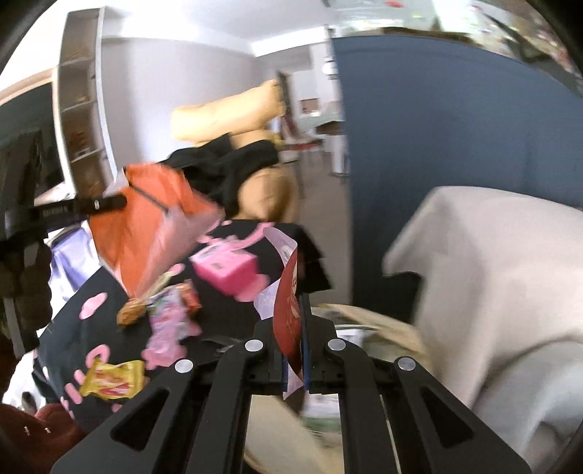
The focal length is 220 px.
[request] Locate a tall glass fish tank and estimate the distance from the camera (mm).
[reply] not in frame
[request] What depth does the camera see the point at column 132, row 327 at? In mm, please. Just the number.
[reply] 310
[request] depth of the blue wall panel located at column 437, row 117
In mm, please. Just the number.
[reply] 264
